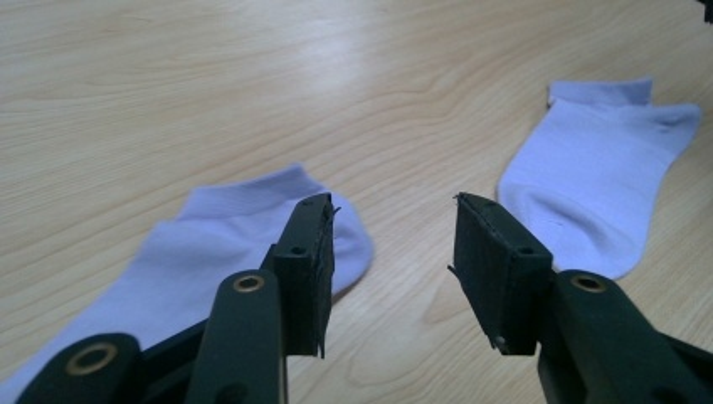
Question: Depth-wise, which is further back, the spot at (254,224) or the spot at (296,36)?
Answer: The spot at (296,36).

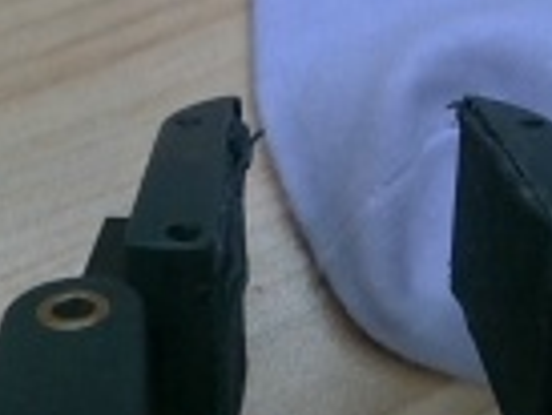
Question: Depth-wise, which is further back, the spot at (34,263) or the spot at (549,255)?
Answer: The spot at (34,263).

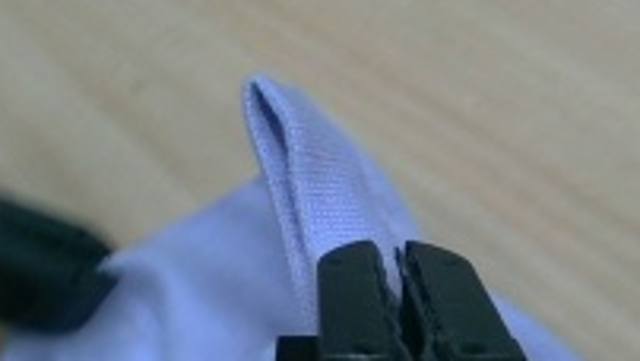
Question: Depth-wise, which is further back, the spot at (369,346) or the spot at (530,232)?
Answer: The spot at (530,232).

